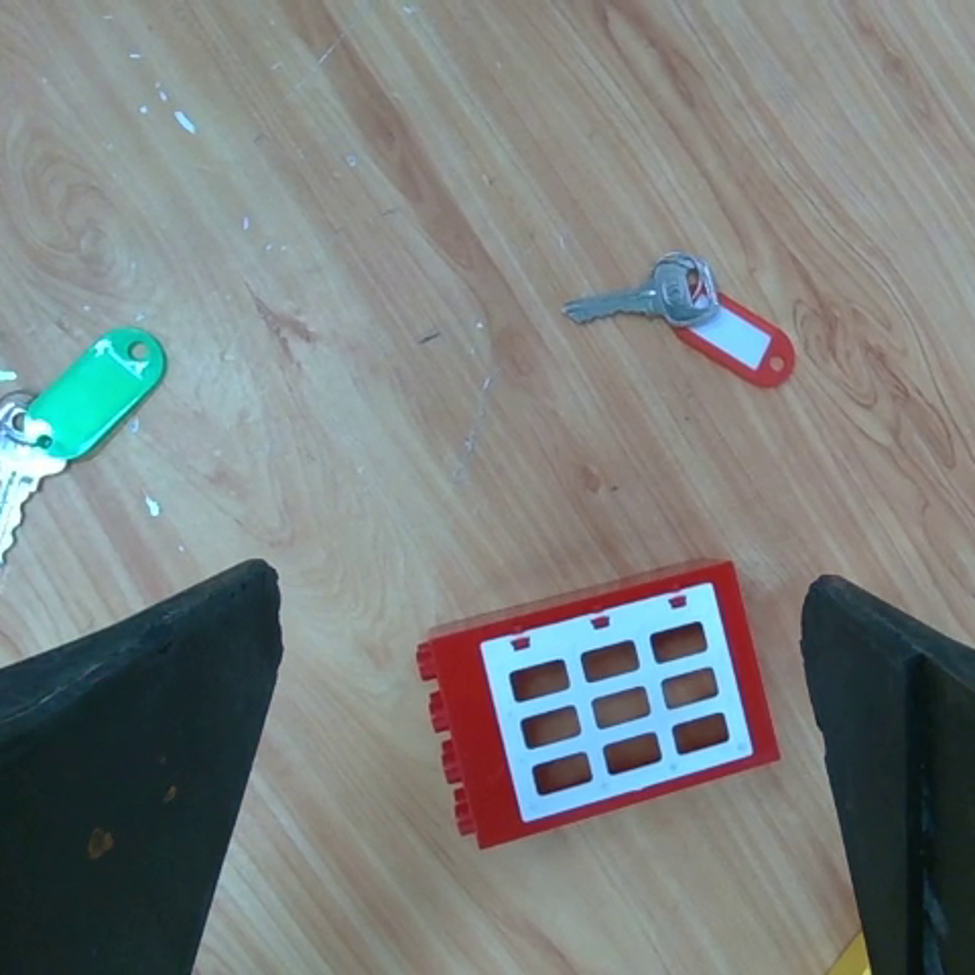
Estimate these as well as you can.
Operator: The red block at x=598, y=705 is fixed in place; which horizontal direction should the green-headed key at x=96, y=395 be shifted to reach it?
Robot: right
Operator: Would the silver key at x=675, y=295 be to the right of the fingers in this picture?
Robot: yep
Operator: vertically in the picture, does the red tag go down or up to reach the red block at x=598, y=705?
Robot: down
Operator: To place the red tag at the green-headed key at x=96, y=395, which direction across the image would it travel, left or right?
Robot: left
Operator: Would a 0.2 metres advance of the gripper push its fingertips past the spot where they're even with the green-headed key at x=96, y=395?
Robot: yep
Operator: To land on the silver key at x=675, y=295, should the red block at x=598, y=705 move up or down on screen?
Robot: up
Operator: vertically in the picture, does the green-headed key at x=96, y=395 go down or up to reach the red block at x=598, y=705?
Robot: down
